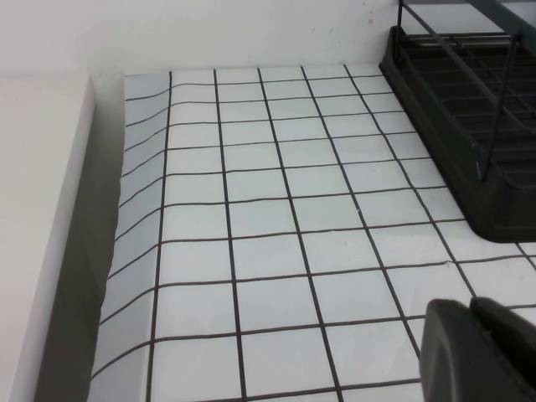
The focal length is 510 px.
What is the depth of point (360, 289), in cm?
34.4
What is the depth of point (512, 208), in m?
0.366
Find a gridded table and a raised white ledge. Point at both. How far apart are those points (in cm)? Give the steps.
Gridded table: at (268, 218), depth ~ 40.3 cm
Raised white ledge: at (42, 210), depth ~ 41.0 cm
Offset in the image plane ~ 18.1 cm
Depth offset = 41.0 - 40.3 = 0.7 cm
Distance = sqrt(offset in the image plane**2 + depth offset**2) = sqrt(18.1**2 + 0.7**2) = 18.1 cm
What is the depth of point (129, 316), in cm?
33.0
